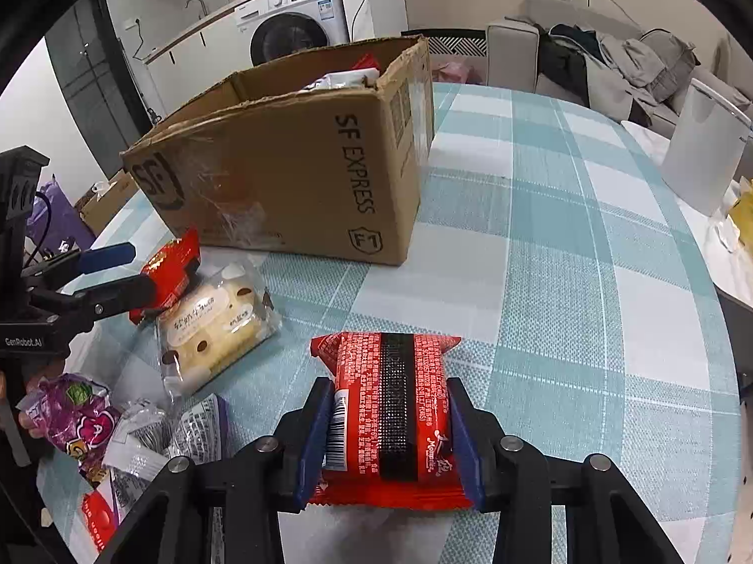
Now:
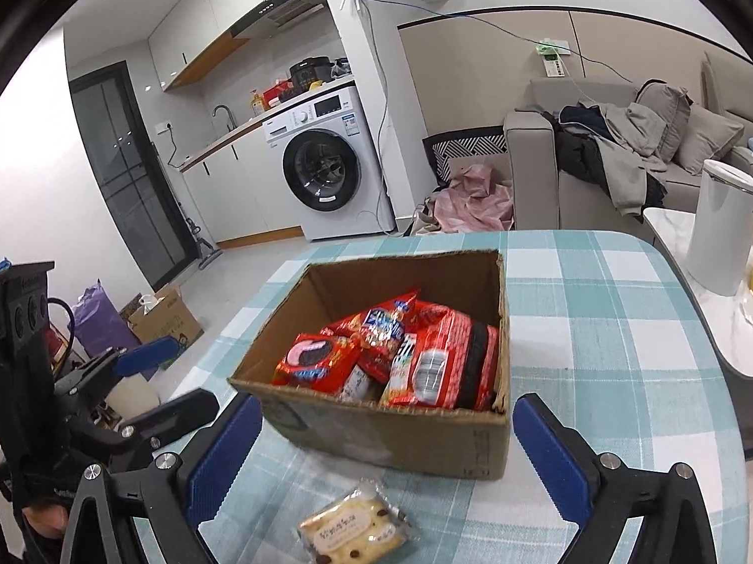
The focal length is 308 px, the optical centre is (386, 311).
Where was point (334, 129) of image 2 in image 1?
[308, 12]
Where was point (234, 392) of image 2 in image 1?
[148, 216]
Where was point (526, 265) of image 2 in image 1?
[475, 104]
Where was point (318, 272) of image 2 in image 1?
[241, 77]
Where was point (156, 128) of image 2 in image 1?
[124, 24]
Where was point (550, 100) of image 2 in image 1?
[545, 16]
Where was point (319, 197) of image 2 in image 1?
hidden
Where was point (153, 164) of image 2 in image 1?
[117, 60]
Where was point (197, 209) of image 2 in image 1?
[159, 99]
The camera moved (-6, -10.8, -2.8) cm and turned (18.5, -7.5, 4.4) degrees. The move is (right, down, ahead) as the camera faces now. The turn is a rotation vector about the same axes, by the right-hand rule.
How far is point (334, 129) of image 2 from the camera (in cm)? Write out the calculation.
Same point in image 1: (308, 12)
Lens distortion: too large to triangulate
Estimated depth ≈ 148.3 cm
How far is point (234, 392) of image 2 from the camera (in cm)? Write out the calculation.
Same point in image 1: (148, 216)
Lens distortion: too large to triangulate
Estimated depth ≈ 38.4 cm
